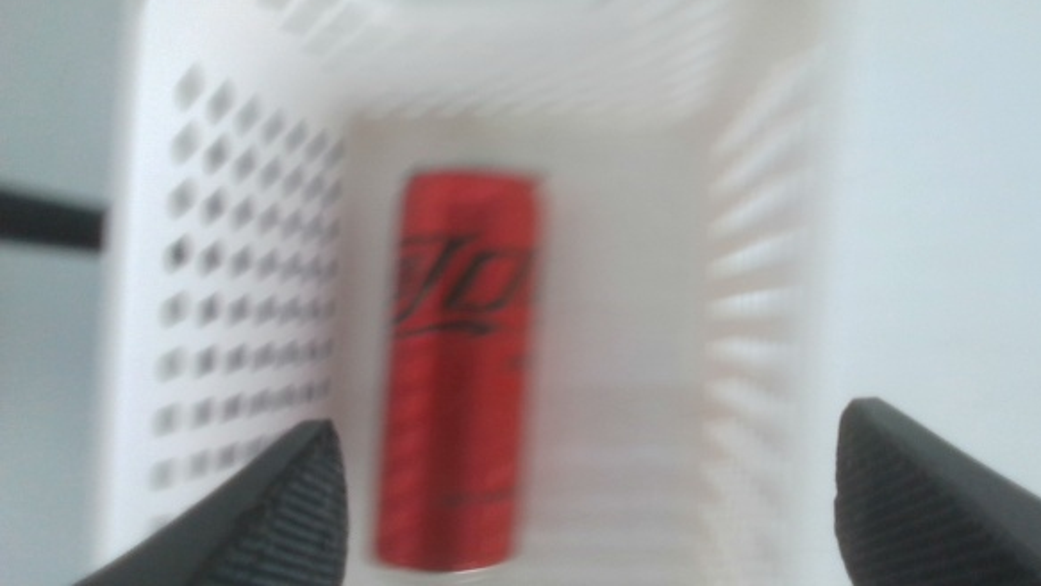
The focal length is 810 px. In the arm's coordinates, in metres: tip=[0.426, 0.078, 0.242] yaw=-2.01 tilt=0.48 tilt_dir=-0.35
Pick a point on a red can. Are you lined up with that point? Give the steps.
Red can: at (466, 272)
Spot straight below the gripper: (613, 399)
Offset right in the image ≈ -0.048 m
Offset up in the image ≈ 0.047 m
Image right, in the arm's axes = (cos(yaw), sin(yaw)) = (cos(-2.01), sin(-2.01)) = (-0.425, -0.905)
Image up, in the arm's axes = (-sin(yaw), cos(yaw)) = (0.905, -0.425)
Move = offset right · image right + offset up · image up = -0.048 · (-0.425, -0.905) + 0.047 · (0.905, -0.425) = (0.063, 0.023) m
Goal = tip + move = (0.426, 0.078) + (0.063, 0.023) = (0.489, 0.101) m
Distance to move = √(0.063² + 0.023²) = 0.067 m
Lined up (within 0.02 m)? 0.067 ≥ 0.02, so no
